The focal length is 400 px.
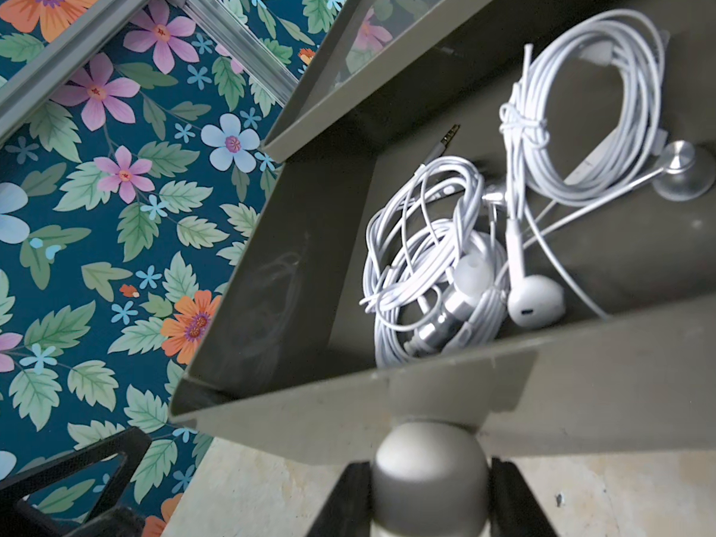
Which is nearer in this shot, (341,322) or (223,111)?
(341,322)

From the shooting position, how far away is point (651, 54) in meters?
0.101

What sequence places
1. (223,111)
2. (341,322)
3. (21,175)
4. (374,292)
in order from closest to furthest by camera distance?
(374,292), (341,322), (21,175), (223,111)

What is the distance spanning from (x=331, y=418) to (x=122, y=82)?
0.661 meters

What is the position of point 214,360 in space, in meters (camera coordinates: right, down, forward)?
(-0.055, 0.033, 0.169)

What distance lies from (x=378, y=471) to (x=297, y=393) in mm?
26

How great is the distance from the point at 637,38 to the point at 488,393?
0.104 meters

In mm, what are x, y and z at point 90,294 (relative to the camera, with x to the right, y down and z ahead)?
(-353, 31, 604)

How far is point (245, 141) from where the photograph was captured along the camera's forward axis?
71.2 cm

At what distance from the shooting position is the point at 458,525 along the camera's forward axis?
7.8cm

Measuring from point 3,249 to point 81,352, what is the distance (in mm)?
147

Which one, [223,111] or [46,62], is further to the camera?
[223,111]

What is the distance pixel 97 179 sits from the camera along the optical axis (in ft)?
1.981

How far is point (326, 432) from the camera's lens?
0.121 meters

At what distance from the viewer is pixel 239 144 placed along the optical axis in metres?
0.706

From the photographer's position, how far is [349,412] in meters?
0.103

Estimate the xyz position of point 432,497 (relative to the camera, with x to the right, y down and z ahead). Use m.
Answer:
(0.016, 0.043, 0.080)

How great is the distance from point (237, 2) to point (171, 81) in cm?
14.9

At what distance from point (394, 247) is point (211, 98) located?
60.4 cm

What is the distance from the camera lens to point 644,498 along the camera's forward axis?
189 millimetres

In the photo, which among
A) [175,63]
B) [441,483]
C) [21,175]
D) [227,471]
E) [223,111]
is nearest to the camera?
[441,483]

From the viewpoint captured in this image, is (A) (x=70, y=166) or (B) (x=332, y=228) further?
(A) (x=70, y=166)

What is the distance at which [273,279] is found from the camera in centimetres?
19.0
